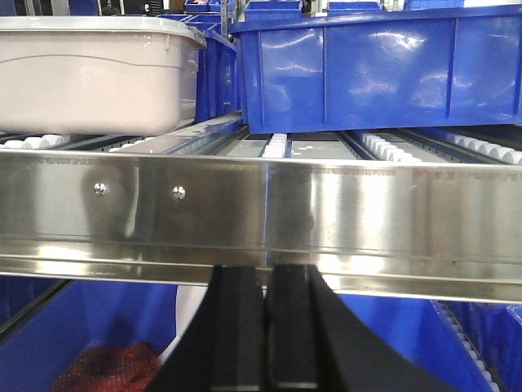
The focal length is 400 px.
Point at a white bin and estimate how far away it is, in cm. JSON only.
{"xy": [99, 75], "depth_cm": 52.8}
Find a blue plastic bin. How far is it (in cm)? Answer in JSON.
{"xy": [422, 67], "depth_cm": 61.0}
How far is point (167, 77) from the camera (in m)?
0.55
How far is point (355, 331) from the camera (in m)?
0.08
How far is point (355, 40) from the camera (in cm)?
59.7
